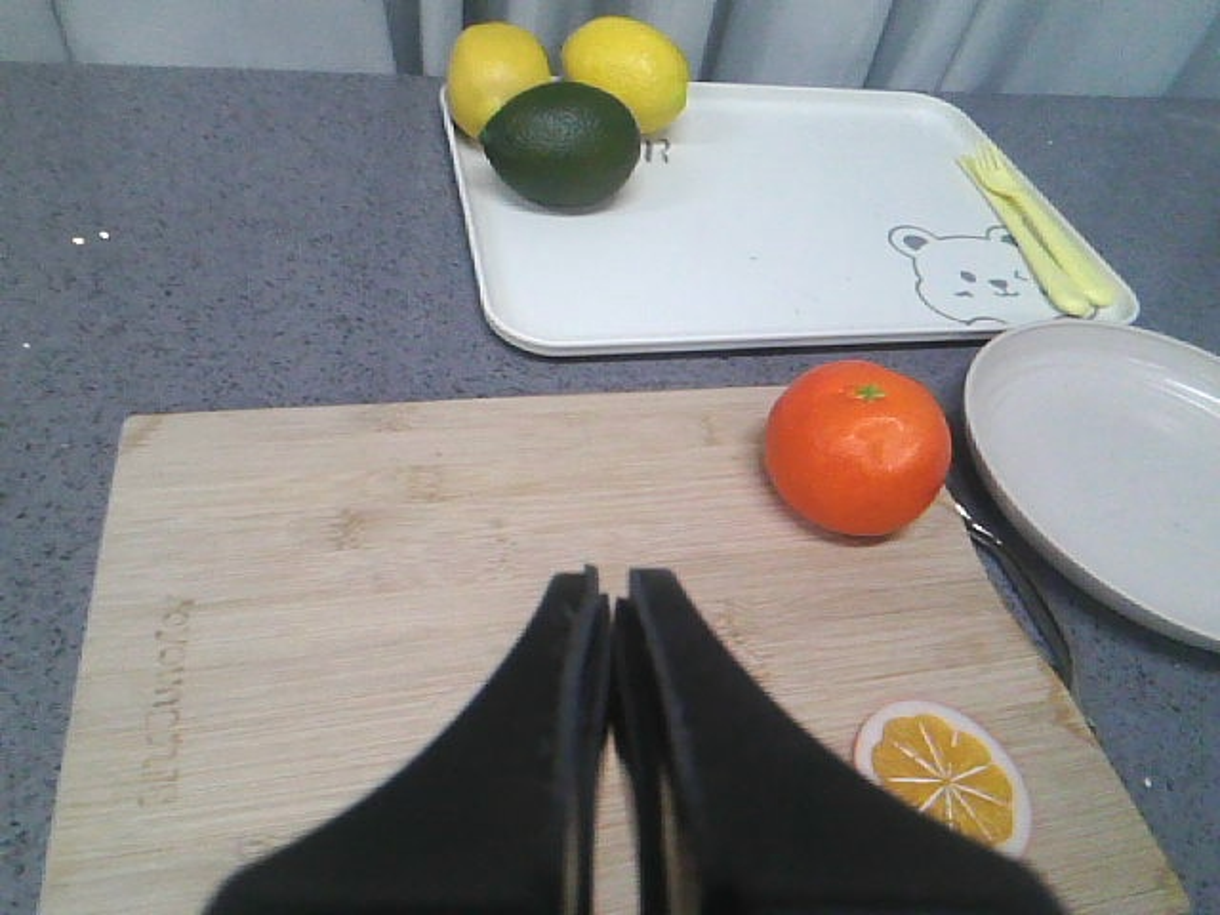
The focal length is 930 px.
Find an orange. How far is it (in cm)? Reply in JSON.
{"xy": [858, 448], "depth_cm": 34.8}
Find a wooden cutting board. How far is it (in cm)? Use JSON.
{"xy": [319, 572], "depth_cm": 32.7}
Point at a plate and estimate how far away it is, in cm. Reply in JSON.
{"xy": [793, 218], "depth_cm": 56.2}
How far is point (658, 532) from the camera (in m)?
0.365
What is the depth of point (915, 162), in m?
0.636
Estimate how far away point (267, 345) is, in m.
0.420
